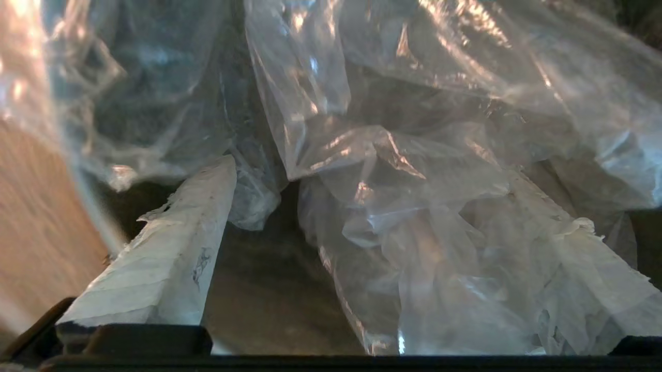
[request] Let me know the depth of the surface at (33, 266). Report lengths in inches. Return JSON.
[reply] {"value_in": 28.5}
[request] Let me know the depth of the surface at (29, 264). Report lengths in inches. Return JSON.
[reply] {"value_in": 28.4}
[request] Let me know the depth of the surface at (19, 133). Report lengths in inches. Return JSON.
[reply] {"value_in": 19.3}
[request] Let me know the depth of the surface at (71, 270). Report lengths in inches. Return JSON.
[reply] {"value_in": 27.8}
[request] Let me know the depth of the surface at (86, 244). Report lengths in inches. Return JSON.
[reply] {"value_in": 25.0}
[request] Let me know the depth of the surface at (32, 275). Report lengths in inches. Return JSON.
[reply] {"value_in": 29.3}
